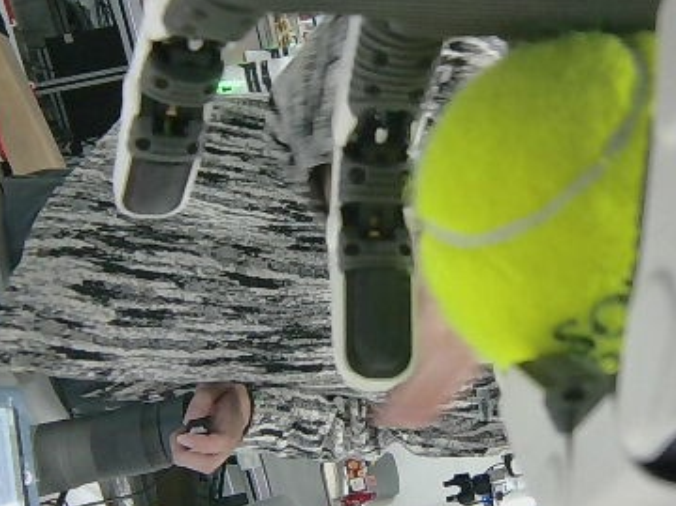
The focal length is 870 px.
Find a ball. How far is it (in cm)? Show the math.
Pixel: (541, 200)
Edges: (521, 361), (539, 42)
Size in pixels = sqrt((539 - 521)^2 + (361 - 42)^2) = 320 px
Physical size ≈ 4.2 cm
Distance from the camera = focal length * physical size / size in pixels = 870 * 4.2 / 320 = 11.4 cm
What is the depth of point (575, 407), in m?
0.101
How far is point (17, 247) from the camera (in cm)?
107.0
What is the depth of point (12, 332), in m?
0.881
